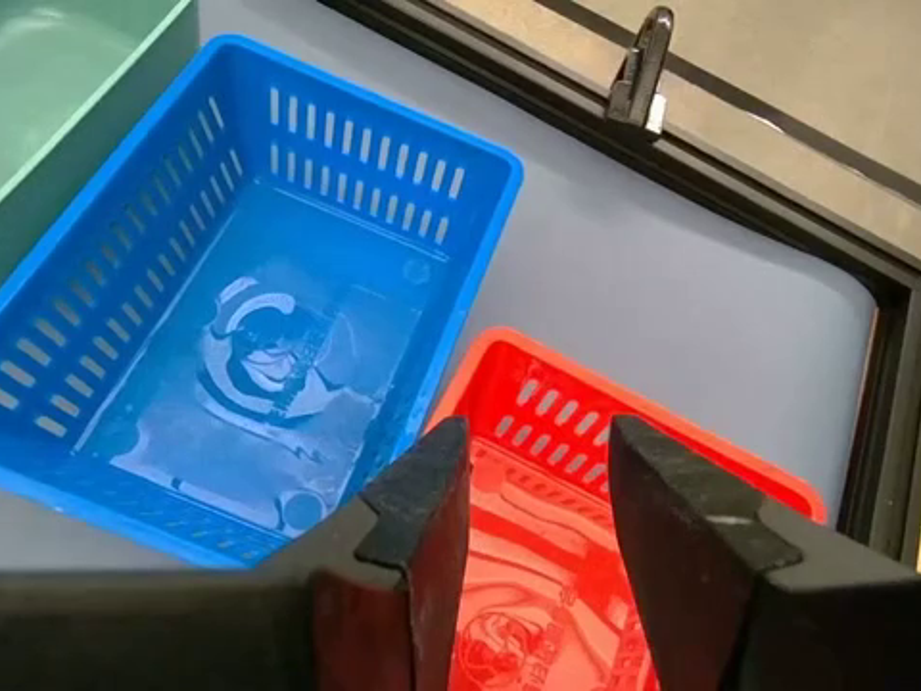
Which side would I find the green tray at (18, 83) on relative to my fingers, left or right?

Left, I think.

Determine, in the wrist camera frame, whether the TCP must shift up or down to point straight at the red basket at (547, 626).

Go down.

Please say if the blue basket at (181, 386) is on the left or right of the tool.

Going by the photo, left.

Would the red basket at (547, 626) remain out ahead of the end effector after it moves 30 mm forward?

yes

hmm, the red basket at (547, 626)... left of my hand or right?

From what I can see, right.

vertical gripper-frame offset to the green tray? No need to be exact.

66 mm up in the tool frame.

